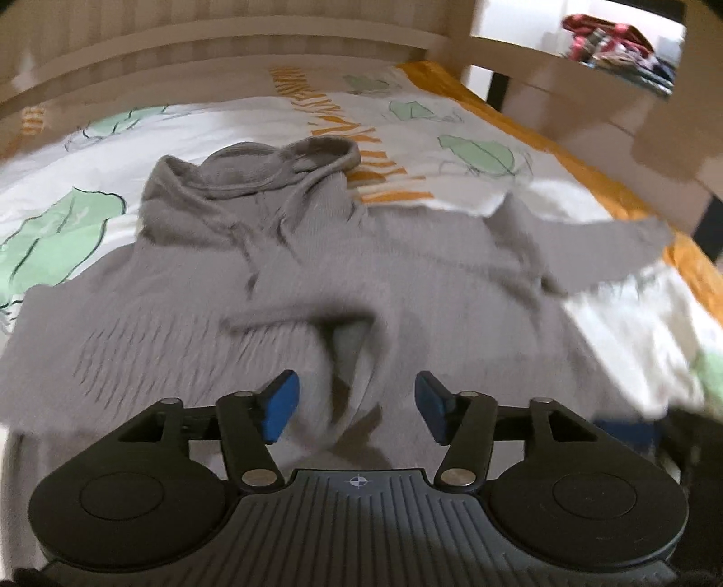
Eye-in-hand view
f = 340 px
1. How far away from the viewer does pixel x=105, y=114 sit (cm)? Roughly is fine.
55 cm.
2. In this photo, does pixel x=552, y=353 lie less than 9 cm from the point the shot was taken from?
Nope.
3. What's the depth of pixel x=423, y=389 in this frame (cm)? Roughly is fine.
13 cm.
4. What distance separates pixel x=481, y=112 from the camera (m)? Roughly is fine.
0.69 m.
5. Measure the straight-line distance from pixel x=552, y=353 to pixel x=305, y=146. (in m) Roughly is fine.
0.33 m.
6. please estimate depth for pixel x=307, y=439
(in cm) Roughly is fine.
15 cm.
